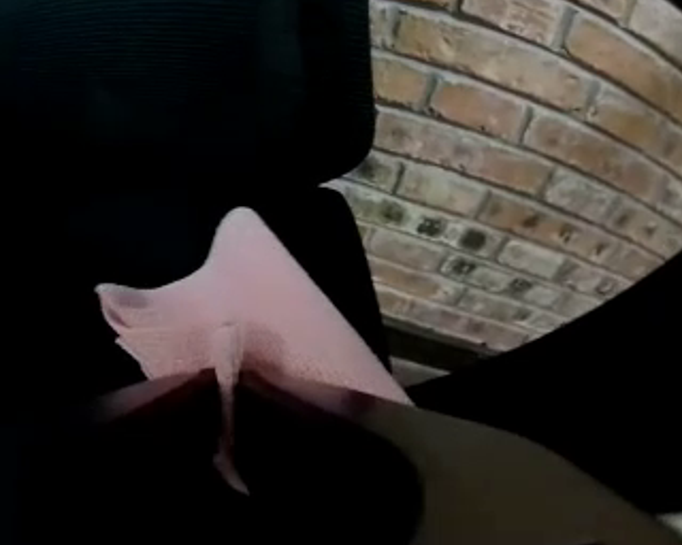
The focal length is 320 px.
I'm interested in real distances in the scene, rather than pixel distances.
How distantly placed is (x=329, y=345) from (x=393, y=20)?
1.216 ft

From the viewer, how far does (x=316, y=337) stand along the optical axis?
0.130 metres

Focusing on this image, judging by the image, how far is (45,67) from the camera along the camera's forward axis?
143 millimetres

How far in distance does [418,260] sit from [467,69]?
0.316m

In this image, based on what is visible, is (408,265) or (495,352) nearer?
(408,265)

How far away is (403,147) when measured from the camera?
434 millimetres

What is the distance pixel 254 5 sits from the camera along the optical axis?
0.154 metres

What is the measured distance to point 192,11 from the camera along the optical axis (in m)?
0.148

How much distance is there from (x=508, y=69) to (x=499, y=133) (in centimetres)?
8.2

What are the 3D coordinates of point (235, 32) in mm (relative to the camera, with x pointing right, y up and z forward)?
(-59, 154, 163)

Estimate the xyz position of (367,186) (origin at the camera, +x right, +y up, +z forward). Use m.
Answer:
(0.043, 0.126, 0.485)

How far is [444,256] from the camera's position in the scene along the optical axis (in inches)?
22.44

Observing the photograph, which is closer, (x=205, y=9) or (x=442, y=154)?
(x=205, y=9)

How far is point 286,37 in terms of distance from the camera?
0.565ft

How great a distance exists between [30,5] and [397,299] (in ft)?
2.256

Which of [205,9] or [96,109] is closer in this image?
[205,9]

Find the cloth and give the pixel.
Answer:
[233, 314]

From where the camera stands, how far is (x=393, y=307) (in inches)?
26.81
